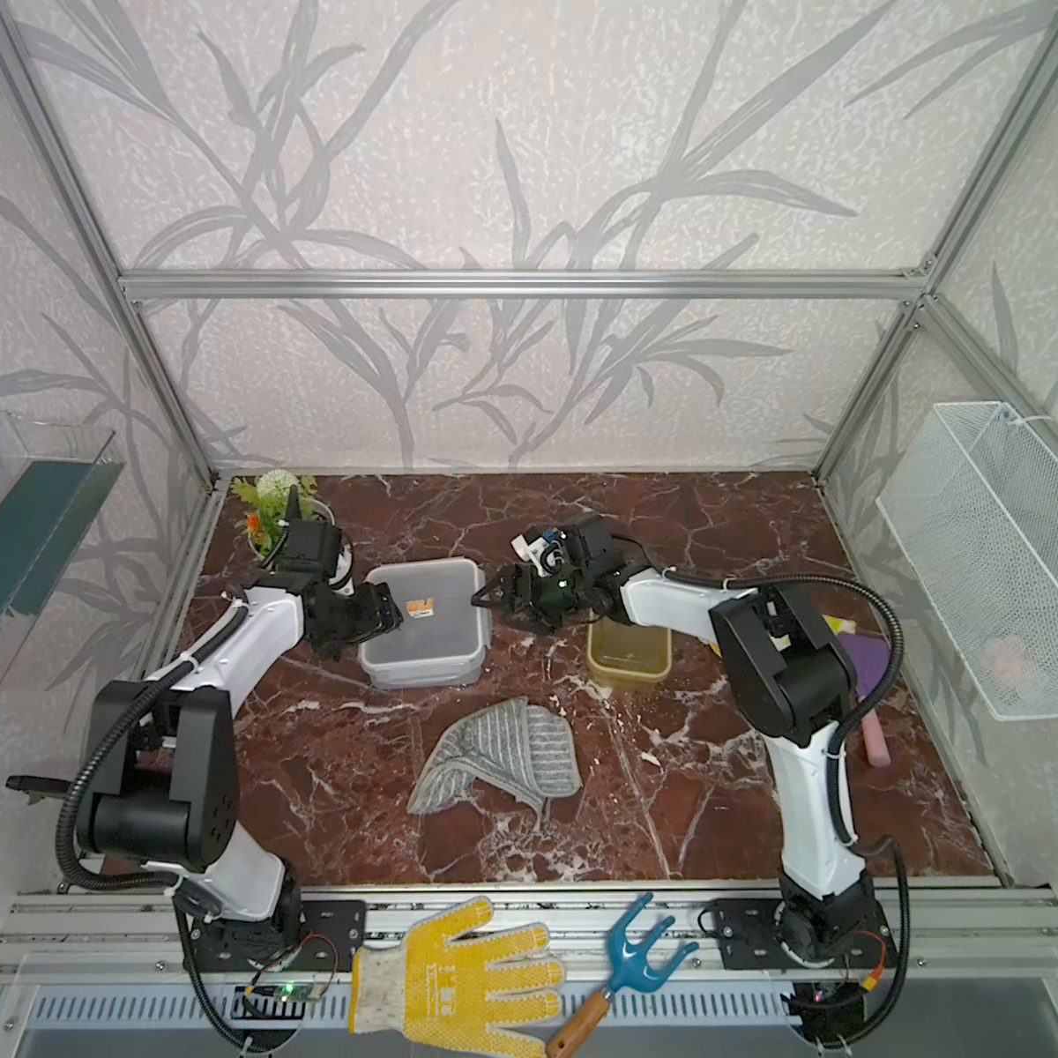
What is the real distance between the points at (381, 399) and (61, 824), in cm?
85.2
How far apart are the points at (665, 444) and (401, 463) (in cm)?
50.7
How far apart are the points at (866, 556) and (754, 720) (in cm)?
72.3
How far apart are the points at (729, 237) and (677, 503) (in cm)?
45.3
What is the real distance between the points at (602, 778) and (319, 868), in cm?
37.9
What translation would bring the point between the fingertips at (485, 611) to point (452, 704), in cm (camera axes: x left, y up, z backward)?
4.7, -13.3, 2.4
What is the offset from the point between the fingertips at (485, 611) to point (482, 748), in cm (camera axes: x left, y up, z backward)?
0.3, -16.3, 12.4
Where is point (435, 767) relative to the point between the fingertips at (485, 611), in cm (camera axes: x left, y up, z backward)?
6.7, -19.6, 10.0
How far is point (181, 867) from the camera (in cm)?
46.1
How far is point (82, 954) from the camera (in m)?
0.750
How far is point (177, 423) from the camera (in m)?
1.137
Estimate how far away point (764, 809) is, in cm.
84.8
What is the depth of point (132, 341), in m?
1.006
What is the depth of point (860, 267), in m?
0.966
